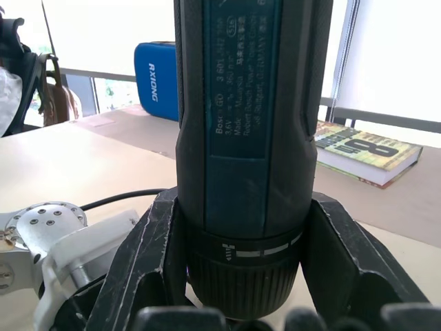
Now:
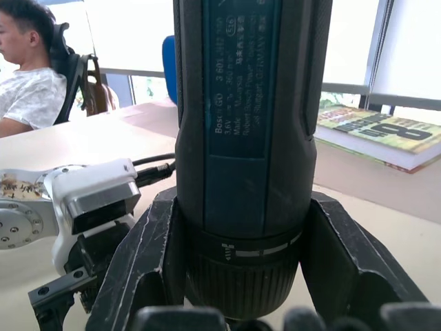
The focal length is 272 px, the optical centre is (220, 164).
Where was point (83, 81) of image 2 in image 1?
[40, 82]
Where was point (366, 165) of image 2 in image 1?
[342, 180]
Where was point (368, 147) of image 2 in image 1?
[343, 163]
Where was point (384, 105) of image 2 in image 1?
[348, 119]
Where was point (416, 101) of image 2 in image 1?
[377, 115]
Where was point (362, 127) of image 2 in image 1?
[336, 143]
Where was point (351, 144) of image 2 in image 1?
[327, 159]
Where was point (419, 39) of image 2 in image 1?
[379, 58]
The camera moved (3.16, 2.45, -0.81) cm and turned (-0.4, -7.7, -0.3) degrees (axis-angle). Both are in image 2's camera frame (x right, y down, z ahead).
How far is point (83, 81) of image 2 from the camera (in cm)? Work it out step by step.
Match in image 1: (40, 82)
Lens distortion: small
With the camera's turn undone = (40, 82) rotated by (0.4, 7.7, 0.3) degrees = (89, 85)
Disparity in x = 89 - 83 = 6 px, too small to triangulate
Depth ≈ 130.6 cm
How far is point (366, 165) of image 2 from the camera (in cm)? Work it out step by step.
Match in image 1: (342, 180)
Lens distortion: small
With the camera's turn undone = (342, 180) rotated by (0.4, 7.7, 0.3) degrees = (389, 180)
Disparity in x = 389 - 366 = 23 px
Pixels from centre = 389 - 220 = 169 px
Depth = (focal length * move right - pixels from centre * move ahead) / disparity = (272 * 3.16 - 169 * (-0.81)) / 23 = (859.52 - (-136.89)) / 23 = 996.41 / 23 = 43.3 cm
